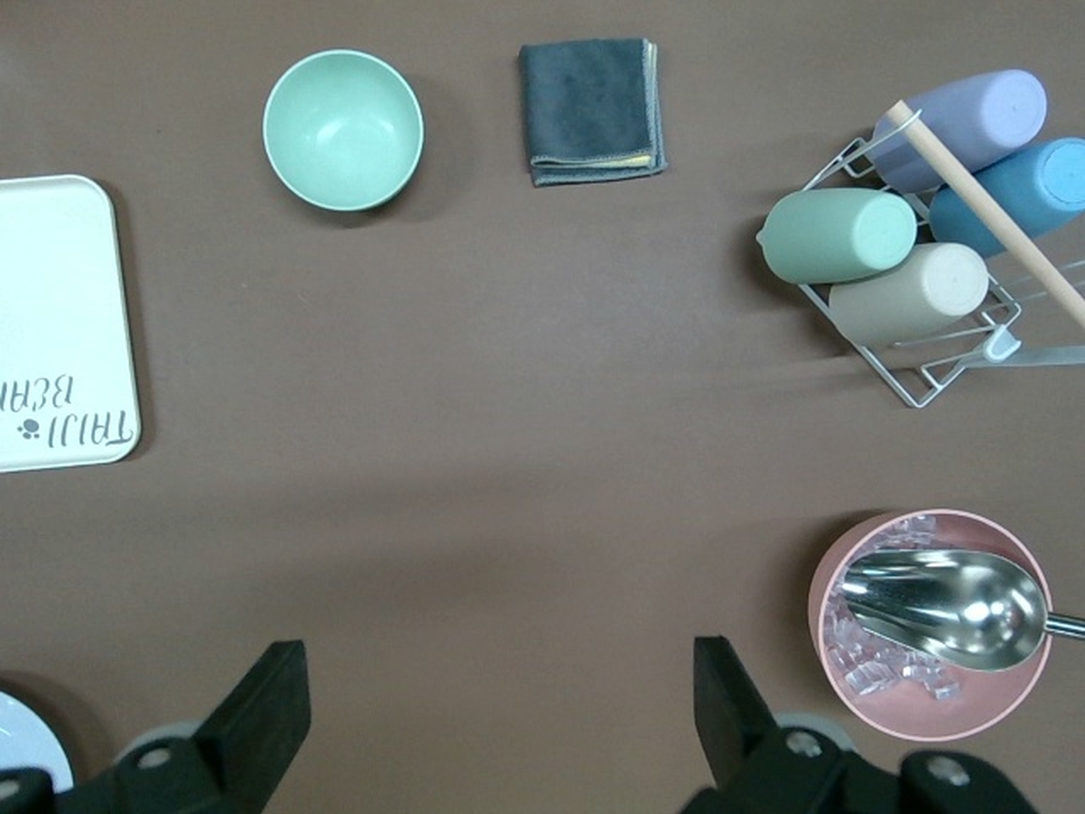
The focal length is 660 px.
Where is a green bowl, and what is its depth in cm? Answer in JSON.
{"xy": [341, 114], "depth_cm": 58.5}
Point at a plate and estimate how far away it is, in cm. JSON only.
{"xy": [70, 407], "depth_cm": 61.1}
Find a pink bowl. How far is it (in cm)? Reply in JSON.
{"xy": [902, 711], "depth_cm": 57.2}
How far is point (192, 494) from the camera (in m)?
0.617
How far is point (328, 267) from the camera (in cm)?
60.7
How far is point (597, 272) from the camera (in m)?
0.608
